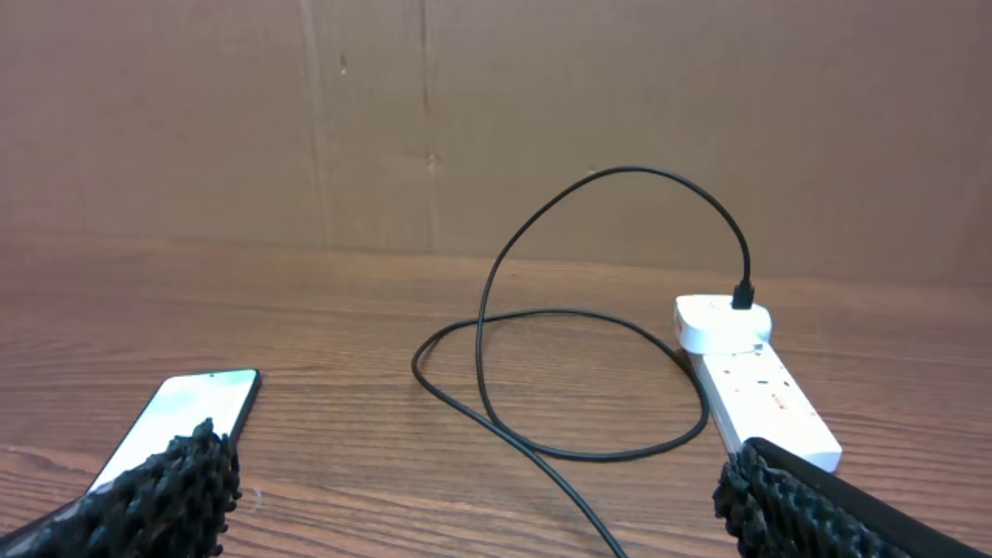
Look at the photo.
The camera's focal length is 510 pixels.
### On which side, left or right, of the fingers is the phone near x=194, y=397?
left

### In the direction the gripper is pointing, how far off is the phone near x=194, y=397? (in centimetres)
23.5

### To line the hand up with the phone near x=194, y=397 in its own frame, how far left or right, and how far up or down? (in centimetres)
22.8 to the left, then 17.1 down

